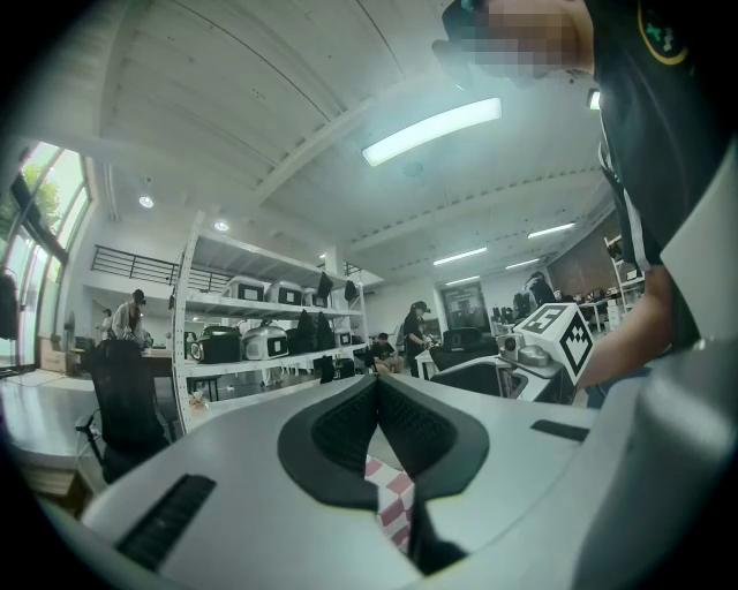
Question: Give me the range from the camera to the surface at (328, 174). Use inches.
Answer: around 68.6 in

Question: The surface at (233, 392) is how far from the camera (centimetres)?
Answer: around 241.1 cm

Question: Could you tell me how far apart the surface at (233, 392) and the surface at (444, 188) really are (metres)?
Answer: around 4.820 m

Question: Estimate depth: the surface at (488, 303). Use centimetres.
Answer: around 572.3 cm

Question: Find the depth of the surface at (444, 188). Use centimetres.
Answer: around 212.1 cm

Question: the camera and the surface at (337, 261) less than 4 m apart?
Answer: yes

